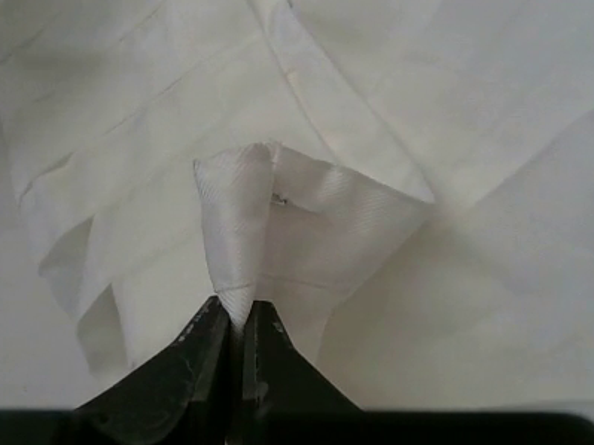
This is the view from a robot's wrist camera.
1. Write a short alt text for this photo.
A dark gripper pinches a fold of white cloth above more rumpled white fabric.
2. Check which of the point at (337, 112) and the point at pixel (241, 249) is farther from the camera.
the point at (337, 112)
3. Given the point at (386, 66) and the point at (557, 408), return the one farther from the camera.
the point at (386, 66)
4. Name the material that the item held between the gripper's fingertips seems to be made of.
White woven fabric
5. Give the range difference of the point at (9, 194) relative to the point at (518, 63). I need it in inches.
5.0 inches
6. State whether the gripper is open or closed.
Closed, pinching some cloth
